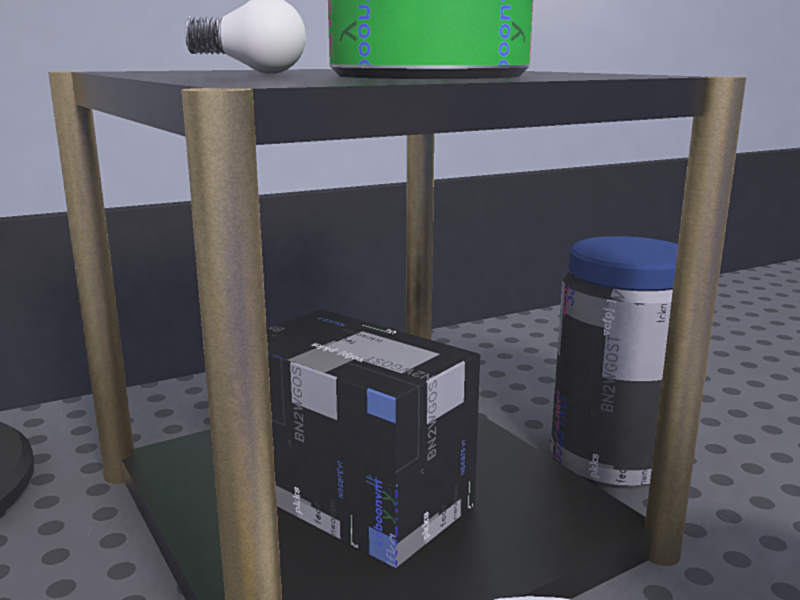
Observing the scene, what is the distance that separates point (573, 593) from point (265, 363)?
21.6 centimetres

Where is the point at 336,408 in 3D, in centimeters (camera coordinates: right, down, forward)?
(-3.0, 5.1, 35.5)

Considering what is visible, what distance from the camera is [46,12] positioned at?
10.396 feet

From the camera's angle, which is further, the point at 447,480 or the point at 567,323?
the point at 567,323

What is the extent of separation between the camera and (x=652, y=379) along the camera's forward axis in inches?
16.68

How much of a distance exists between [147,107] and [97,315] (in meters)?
0.187

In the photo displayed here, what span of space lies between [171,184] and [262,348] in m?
3.305

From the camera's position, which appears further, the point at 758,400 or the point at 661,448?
the point at 758,400

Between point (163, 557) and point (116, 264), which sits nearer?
point (163, 557)

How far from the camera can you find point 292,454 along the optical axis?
1.264ft

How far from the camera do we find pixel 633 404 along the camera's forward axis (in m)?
0.428

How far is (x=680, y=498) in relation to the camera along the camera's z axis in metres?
0.372

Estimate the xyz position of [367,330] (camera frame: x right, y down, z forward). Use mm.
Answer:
(-18, 17, 410)

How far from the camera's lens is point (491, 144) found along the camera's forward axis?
10.307 ft

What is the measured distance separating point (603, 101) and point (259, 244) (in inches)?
5.81

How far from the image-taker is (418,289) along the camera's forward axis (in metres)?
0.540

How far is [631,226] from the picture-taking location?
1.024m
